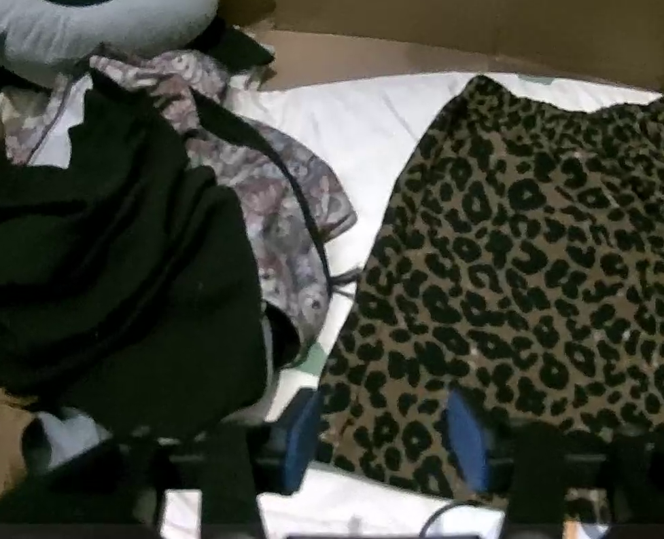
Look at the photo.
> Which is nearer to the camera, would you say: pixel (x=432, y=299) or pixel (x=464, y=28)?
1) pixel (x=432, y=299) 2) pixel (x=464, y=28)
1) pixel (x=432, y=299)
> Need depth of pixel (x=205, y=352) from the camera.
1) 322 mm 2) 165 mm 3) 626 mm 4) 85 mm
1) 322 mm
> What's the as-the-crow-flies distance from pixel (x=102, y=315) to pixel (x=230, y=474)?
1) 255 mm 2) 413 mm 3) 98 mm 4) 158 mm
1) 255 mm
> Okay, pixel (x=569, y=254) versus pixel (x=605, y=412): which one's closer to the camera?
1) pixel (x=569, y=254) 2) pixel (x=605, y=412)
2) pixel (x=605, y=412)
